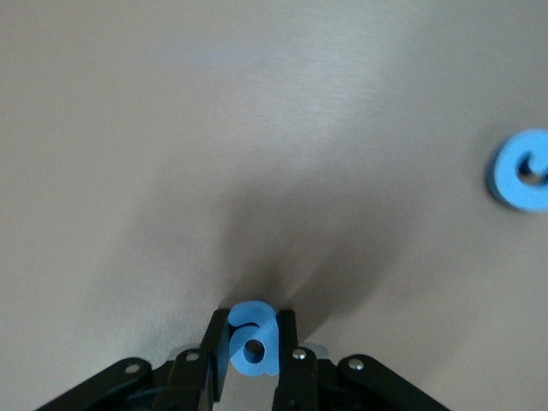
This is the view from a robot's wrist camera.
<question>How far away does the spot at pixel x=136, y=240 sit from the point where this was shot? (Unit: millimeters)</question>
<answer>Close to 156 mm.</answer>
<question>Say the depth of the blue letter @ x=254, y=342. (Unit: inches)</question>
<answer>That's 5.8 in.</answer>
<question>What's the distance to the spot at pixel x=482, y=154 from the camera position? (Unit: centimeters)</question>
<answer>That's 13.9 cm.</answer>
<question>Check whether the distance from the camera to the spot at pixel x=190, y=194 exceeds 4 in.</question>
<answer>yes</answer>
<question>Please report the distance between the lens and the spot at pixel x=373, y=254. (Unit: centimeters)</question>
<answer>About 14.9 cm.</answer>
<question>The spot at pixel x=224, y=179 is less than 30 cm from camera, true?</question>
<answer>yes</answer>
